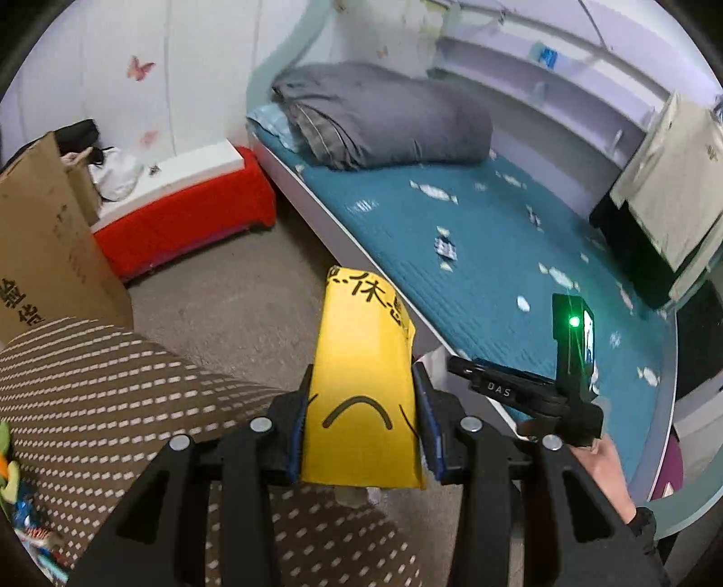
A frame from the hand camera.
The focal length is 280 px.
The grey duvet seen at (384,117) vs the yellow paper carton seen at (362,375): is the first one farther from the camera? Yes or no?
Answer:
Yes
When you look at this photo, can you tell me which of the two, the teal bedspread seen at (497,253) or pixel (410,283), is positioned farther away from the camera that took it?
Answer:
The teal bedspread seen at (497,253)
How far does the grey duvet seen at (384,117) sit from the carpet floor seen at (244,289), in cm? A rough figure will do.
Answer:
81 cm
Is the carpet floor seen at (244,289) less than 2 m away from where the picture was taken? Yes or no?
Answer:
Yes
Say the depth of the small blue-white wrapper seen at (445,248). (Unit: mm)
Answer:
676 mm
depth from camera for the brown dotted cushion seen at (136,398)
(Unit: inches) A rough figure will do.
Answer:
5 in
